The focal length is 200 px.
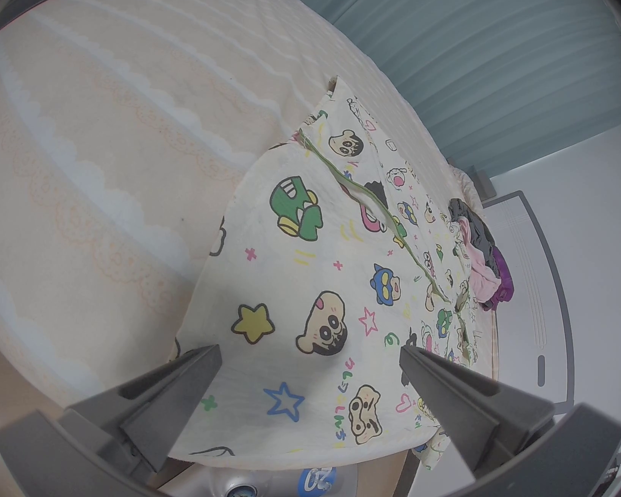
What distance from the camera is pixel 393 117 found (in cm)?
47.9

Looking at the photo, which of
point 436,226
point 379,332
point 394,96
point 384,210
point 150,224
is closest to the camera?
point 150,224

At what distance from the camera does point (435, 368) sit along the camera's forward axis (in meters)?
0.058

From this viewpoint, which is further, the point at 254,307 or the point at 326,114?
the point at 326,114

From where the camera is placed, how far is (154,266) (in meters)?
0.077

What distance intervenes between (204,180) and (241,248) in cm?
4.8

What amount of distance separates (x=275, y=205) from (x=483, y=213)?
1.287m

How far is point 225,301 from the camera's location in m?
0.090

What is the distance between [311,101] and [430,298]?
0.307 m

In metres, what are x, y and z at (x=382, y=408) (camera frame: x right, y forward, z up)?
(0.064, 0.135, -0.139)

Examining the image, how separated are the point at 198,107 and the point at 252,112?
0.047 meters

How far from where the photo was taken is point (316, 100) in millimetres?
222

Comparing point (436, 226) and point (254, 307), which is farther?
point (436, 226)

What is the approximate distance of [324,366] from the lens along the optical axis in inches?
4.51

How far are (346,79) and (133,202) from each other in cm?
46.4

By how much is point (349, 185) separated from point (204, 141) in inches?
5.14

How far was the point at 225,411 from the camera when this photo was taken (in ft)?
0.238

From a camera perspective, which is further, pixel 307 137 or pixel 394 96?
pixel 394 96

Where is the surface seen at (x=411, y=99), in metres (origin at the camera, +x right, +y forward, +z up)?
(0.714, 1.091, 1.062)

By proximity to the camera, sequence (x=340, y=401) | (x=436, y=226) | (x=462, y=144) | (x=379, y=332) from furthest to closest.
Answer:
(x=462, y=144), (x=436, y=226), (x=379, y=332), (x=340, y=401)

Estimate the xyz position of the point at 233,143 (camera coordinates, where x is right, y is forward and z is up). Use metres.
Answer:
(-0.055, 0.125, 0.075)

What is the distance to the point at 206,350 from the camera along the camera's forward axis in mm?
74

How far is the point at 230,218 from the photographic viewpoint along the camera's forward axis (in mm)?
102
